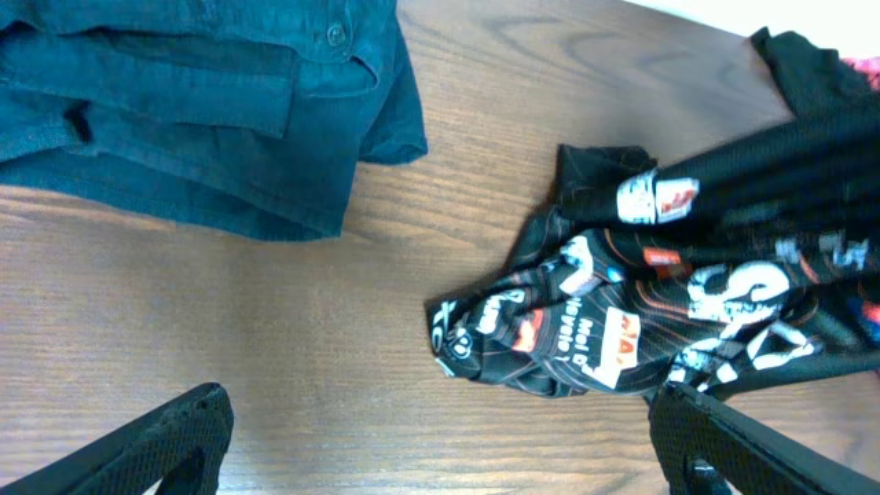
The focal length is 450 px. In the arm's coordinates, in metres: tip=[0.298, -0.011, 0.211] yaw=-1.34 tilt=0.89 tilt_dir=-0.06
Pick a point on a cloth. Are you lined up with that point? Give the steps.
Cloth: at (197, 112)
Going straight down, the gripper lands at: (325, 421)
Error right in the image ≈ -0.104 m
Error up in the image ≈ 0.179 m
Image right, in the arm's axes = (cos(yaw), sin(yaw)) = (cos(-1.34), sin(-1.34)) = (0.229, -0.973)
Image up, in the arm's axes = (-sin(yaw), cos(yaw)) = (0.973, 0.229)
Move = error right × image right + error up × image up = -0.104 × (0.229, -0.973) + 0.179 × (0.973, 0.229) = (0.150, 0.142) m
New position = tip + move = (0.298, -0.011) + (0.150, 0.142) = (0.448, 0.131) m
Distance to move = √(0.150² + 0.142²) = 0.207 m
Lined up (within 0.02 m)? 0.207 ≥ 0.02, so no
